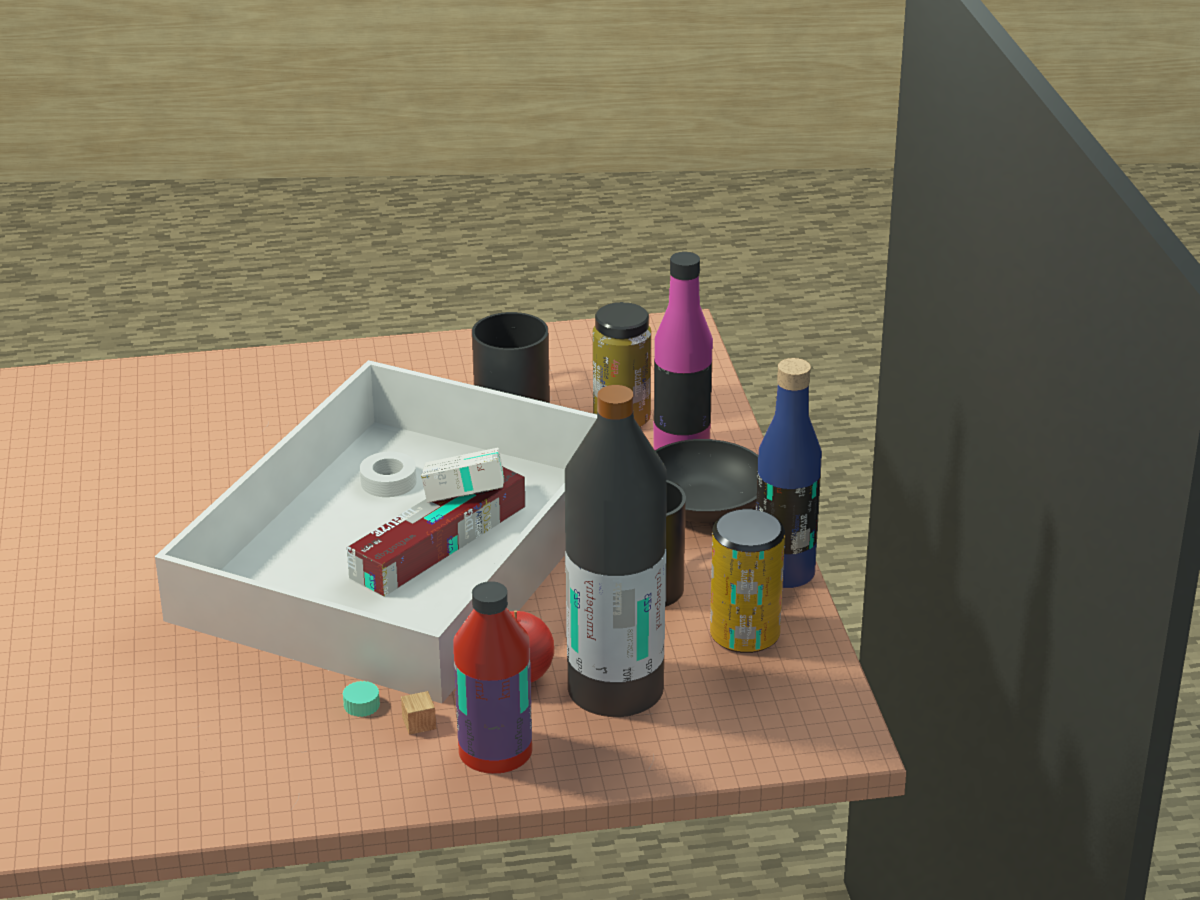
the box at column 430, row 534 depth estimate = 2.22 m
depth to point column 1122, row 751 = 2.07 m
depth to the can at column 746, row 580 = 2.07 m
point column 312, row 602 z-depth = 2.07 m
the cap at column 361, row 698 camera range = 2.04 m
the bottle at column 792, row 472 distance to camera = 2.14 m
